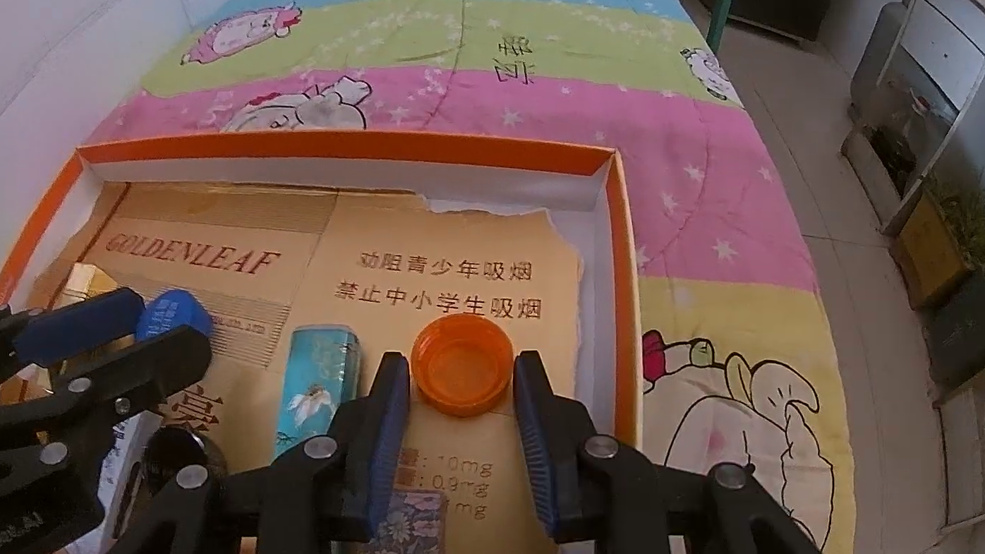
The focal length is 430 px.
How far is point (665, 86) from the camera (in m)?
0.231
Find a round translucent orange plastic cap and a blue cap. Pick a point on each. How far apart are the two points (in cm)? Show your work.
Round translucent orange plastic cap: pixel (463, 356), depth ≈ 12.9 cm
Blue cap: pixel (177, 308), depth ≈ 13.3 cm
Gap in the image plane ≈ 10.6 cm
Depth gap = 13.3 − 12.9 = 0.4 cm
Distance = √(gap in the image plane² + depth gap²) = √(10.6² + 0.4²) = 10.6 cm
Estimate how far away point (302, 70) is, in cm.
25.6
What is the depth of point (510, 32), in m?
0.271
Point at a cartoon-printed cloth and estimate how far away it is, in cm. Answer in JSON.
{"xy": [522, 37], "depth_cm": 26.6}
